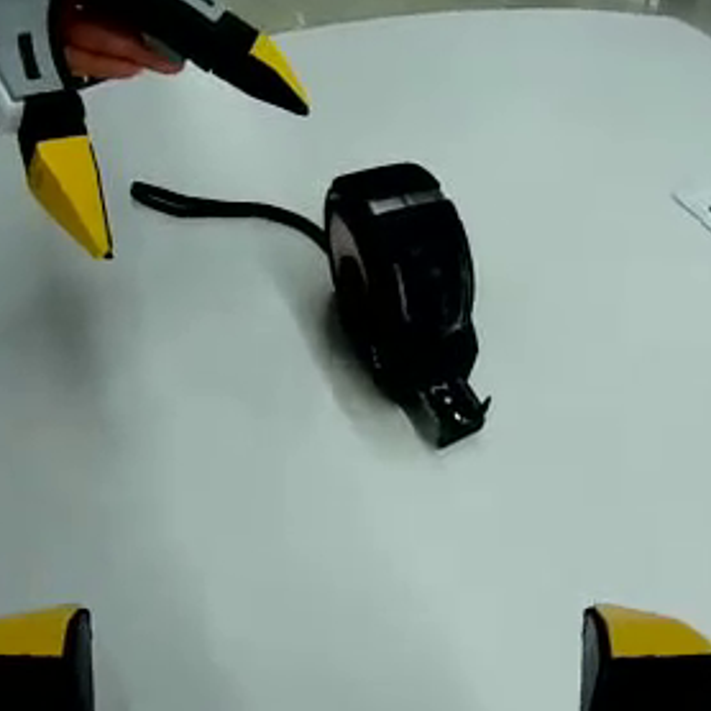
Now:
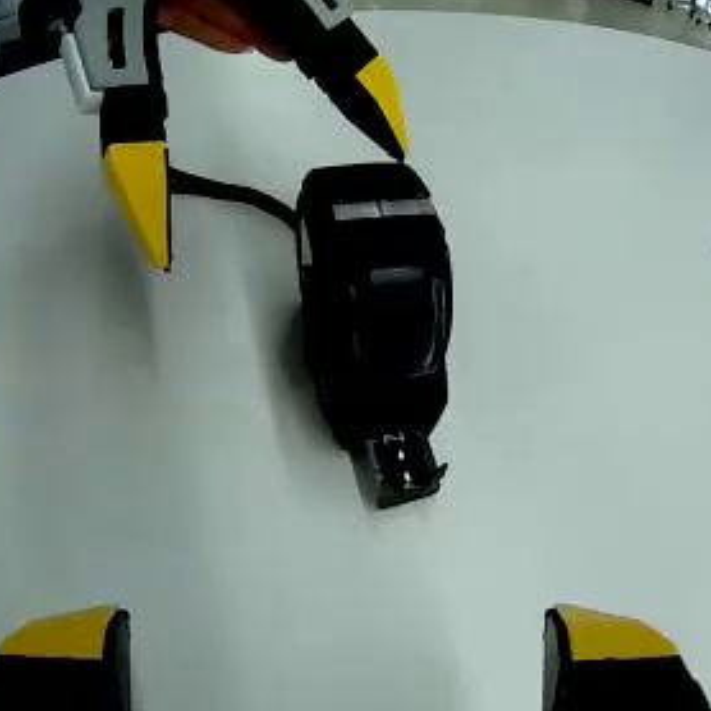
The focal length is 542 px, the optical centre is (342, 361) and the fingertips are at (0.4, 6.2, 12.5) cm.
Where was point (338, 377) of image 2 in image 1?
[390, 342]
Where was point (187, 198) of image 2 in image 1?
[201, 220]
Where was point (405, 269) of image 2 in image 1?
[433, 246]
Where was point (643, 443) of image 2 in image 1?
[639, 368]
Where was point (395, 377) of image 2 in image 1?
[431, 338]
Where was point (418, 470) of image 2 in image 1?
[466, 409]
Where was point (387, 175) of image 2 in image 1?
[403, 172]
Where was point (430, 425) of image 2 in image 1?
[467, 372]
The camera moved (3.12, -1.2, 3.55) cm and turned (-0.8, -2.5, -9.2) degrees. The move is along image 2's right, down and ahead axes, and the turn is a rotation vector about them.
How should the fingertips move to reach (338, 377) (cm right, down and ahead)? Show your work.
Same point in image 1: (390, 342)
Lens distortion: small
Corrected for the turn = (390, 342) rotated by (0.8, 2.5, 9.2) degrees = (417, 344)
Parallax in x = 417 - 338 = 79 px
Pixels from centre = 417 - 342 = 75 px
Depth = (focal length * move right - pixels from centre * move ahead) / parallax = (542 * 3.12 - 75 * 3.55) / 79 = (1691.04 - 266.25) / 79 = 1424.79 / 79 = 18.0 cm
Right of the camera = (x - centre x) * depth / focal length = (338 - 342) * 18.0 / 542 = -0.1 cm
Down from the camera = (y - centre y) * depth / focal length = (377 - 361) * 18.0 / 542 = 0.5 cm
From the fingertips = (right, down, depth) - fingertips = (-0.1, 0.5, 18.0) - (0.4, 6.2, 12.5) = (-0.5, -5.7, 5.5) cm
Is that point where the fingertips would close? no
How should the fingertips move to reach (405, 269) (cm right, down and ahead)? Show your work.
Same point in image 1: (433, 246)
Lens distortion: small
Corrected for the turn = (433, 246) rotated by (0.8, 2.5, 9.2) degrees = (476, 255)
Parallax in x = 476 - 405 = 71 px
Pixels from centre = 476 - 342 = 134 px
Depth = (focal length * move right - pixels from centre * move ahead) / parallax = (542 * 3.12 - 134 * 3.55) / 71 = (1691.04 - 475.7) / 71 = 1215.34 / 71 = 17.1 cm
Right of the camera = (x - centre x) * depth / focal length = (405 - 342) * 17.1 / 542 = 2.0 cm
Down from the camera = (y - centre y) * depth / focal length = (269 - 361) * 17.1 / 542 = -2.9 cm
From the fingertips = (right, down, depth) - fingertips = (2.0, -2.9, 17.1) - (0.4, 6.2, 12.5) = (1.6, -9.1, 4.6) cm
Is that point where the fingertips would close? no
